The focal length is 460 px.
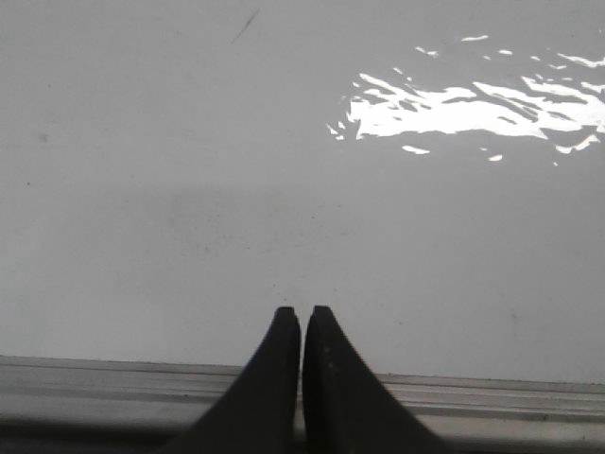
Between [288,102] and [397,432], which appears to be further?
[288,102]

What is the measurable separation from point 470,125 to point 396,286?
0.213 feet

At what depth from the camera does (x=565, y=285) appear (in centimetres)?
15.7

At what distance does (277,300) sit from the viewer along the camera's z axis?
0.522 feet

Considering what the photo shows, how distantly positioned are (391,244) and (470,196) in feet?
0.106

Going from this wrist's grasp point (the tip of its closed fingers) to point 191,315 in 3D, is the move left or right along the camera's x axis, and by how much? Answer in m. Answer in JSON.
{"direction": "left", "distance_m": 0.038}

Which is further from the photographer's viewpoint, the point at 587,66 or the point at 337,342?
the point at 587,66

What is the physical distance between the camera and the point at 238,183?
16.7 cm

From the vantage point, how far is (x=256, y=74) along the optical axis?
17.5 cm

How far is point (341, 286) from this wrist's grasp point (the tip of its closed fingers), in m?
0.044

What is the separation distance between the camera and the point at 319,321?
0.103 m

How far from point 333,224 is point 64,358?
0.102 metres

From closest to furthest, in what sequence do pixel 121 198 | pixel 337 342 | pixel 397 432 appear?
pixel 397 432
pixel 337 342
pixel 121 198

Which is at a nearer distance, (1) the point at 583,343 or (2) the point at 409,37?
(1) the point at 583,343

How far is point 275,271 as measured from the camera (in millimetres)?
160

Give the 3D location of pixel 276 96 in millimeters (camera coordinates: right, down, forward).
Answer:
(-10, -42, 173)

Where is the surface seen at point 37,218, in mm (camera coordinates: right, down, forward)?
(-96, 4, 170)

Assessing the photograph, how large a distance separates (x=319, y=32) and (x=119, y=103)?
0.262ft

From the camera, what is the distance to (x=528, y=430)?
14.3 centimetres

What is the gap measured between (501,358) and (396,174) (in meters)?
0.069

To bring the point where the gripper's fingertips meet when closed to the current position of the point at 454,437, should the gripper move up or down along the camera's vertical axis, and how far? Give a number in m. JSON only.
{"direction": "down", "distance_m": 0.035}

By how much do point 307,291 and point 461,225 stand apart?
2.29 inches

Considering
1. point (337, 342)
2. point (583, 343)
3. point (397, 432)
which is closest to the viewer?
point (397, 432)

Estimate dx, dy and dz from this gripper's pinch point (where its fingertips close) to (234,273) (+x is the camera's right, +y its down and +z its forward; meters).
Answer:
(-0.023, -0.010, 0.045)

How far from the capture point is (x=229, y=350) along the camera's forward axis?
0.156 metres

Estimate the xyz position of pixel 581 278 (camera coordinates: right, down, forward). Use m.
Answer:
(0.093, 0.023, 0.157)

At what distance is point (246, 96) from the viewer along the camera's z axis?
174 millimetres
